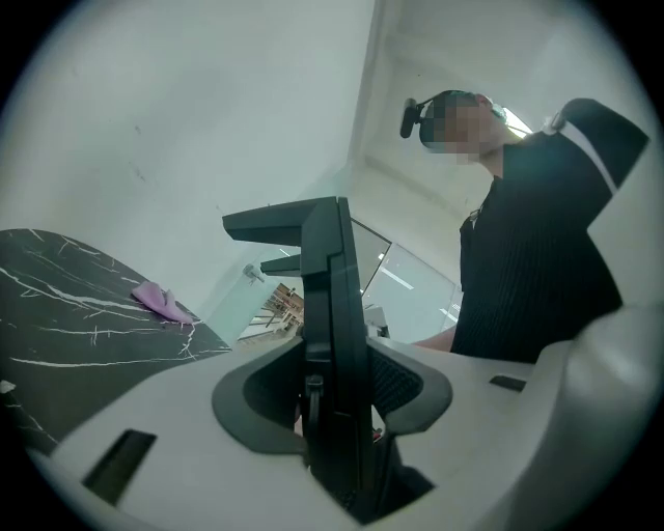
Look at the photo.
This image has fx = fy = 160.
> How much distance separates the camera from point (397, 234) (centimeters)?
~213.9 centimeters
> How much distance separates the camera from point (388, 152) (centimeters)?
~205.6 centimeters
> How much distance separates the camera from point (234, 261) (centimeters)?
~96.7 centimeters
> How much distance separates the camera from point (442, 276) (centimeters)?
~197.0 centimeters
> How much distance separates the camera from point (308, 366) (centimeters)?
~9.6 centimeters
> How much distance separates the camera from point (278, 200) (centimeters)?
~102.7 centimeters
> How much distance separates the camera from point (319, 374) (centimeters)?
~9.4 centimeters
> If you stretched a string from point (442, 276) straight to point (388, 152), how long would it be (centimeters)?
~203.4 centimeters
